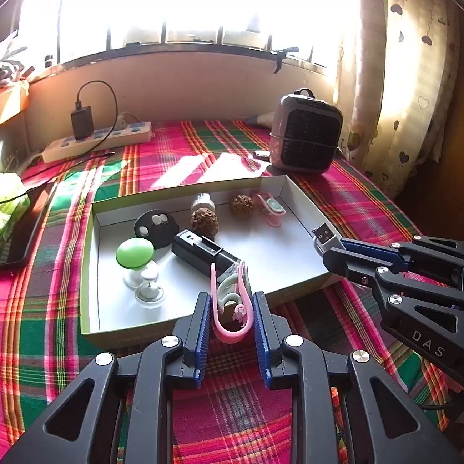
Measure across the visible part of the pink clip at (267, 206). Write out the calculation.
Actual size: about 4.4 cm
Endpoints: (257, 193), (280, 222)
Size in the image = sqrt((280 - 257)^2 + (222 - 193)^2) = 37 px
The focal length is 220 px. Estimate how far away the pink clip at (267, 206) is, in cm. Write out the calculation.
Depth = focal length * actual size / size in the image = 220 * 4.4 / 37 = 26.2 cm
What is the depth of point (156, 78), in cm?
40.7
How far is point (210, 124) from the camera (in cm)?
49.8
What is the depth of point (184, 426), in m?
0.111
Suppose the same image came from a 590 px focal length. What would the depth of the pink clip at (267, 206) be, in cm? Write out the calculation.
Depth = focal length * actual size / size in the image = 590 * 4.4 / 37 = 70.2 cm
